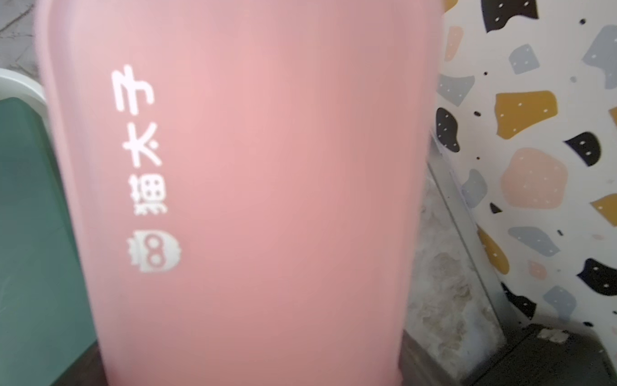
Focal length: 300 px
The distance between the lens and pixel (x=16, y=186) is 16.2 cm.
Comparing pixel (x=48, y=210) and pixel (x=193, y=170), the smaller distance from the camera belongs to pixel (x=193, y=170).
The depth of pixel (x=616, y=258) is 30.4 cm.
From the lens, pixel (x=599, y=144) is about 27.7 cm away.
Pixel (x=444, y=268) lies at a distance from pixel (x=48, y=210) of about 35.4 cm.
The distance from the camera to pixel (x=47, y=359) comes out to 16.2 cm.
The distance from the camera to pixel (x=444, y=268) comes out to 34.9 cm.
